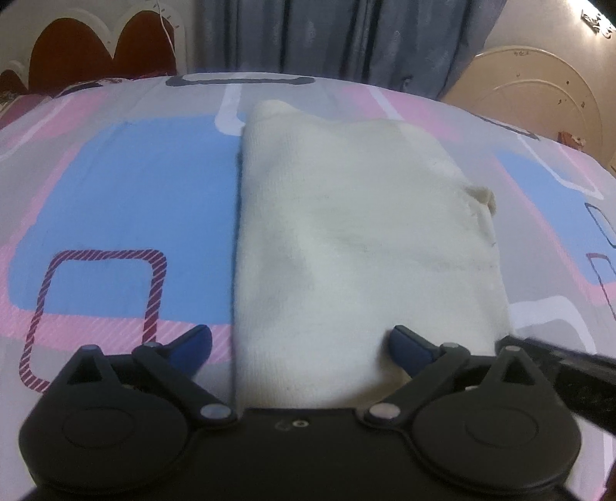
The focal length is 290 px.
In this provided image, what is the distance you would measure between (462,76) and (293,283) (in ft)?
4.988

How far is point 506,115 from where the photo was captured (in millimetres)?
1170

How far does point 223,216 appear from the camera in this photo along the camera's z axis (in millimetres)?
207

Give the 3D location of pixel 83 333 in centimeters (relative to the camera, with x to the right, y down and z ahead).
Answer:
(-13.3, 4.4, 13.5)

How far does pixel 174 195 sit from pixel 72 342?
0.139 meters

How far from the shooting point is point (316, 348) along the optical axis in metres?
0.117

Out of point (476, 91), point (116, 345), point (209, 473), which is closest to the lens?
point (209, 473)

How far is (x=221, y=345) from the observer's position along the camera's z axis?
147mm

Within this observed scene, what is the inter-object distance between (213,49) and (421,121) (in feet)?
3.516

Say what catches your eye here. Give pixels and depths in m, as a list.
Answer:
- cloth (347, 239): 0.148 m
- bed (116, 200): 0.204 m

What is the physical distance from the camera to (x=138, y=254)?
17.5 centimetres

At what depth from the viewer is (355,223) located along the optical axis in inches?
6.05

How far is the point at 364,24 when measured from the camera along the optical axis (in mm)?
894

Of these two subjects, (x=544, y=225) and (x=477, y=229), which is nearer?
(x=477, y=229)

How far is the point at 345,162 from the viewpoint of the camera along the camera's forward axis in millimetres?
183

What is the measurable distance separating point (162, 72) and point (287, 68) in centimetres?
58.1

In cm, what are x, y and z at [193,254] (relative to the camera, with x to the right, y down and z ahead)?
(-7.2, -0.4, 18.2)

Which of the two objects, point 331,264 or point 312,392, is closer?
point 312,392
